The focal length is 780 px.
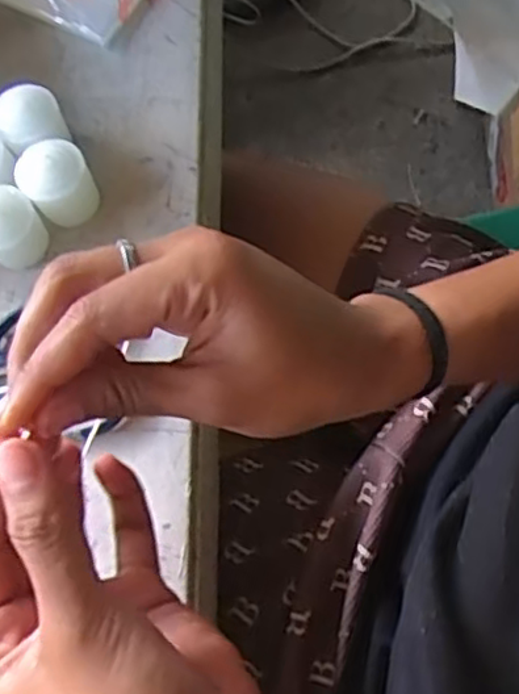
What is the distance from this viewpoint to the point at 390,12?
54.16 inches

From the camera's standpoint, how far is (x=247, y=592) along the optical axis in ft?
1.563

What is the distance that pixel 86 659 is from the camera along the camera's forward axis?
0.232 metres

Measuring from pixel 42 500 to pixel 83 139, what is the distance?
30.2cm

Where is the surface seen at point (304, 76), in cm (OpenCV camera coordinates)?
(8.1, -49.1, 139.2)

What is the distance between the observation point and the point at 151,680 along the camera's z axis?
23.5 cm

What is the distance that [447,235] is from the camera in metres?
0.559

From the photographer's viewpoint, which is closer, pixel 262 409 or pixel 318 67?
pixel 262 409

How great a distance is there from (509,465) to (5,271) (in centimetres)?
29.9

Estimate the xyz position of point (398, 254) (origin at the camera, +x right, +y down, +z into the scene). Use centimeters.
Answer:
(9.7, -6.4, 53.7)

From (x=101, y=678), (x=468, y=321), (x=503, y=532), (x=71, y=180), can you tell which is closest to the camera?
(x=101, y=678)

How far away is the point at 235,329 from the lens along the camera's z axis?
257 millimetres

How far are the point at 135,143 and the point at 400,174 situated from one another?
892 millimetres

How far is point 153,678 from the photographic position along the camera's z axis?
23.6 cm

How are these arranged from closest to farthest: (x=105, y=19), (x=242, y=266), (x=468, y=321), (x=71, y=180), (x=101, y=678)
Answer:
(x=101, y=678)
(x=242, y=266)
(x=468, y=321)
(x=71, y=180)
(x=105, y=19)

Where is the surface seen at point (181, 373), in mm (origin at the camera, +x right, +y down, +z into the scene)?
(-26, 9, 264)

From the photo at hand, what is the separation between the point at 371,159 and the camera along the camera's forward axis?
4.325 feet

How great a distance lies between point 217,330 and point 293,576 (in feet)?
0.856

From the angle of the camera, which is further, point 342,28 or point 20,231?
point 342,28

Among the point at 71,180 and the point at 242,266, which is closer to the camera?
the point at 242,266

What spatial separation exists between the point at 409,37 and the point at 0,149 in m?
1.124

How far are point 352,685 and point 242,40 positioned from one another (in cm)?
121.2

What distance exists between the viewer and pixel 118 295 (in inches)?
9.71
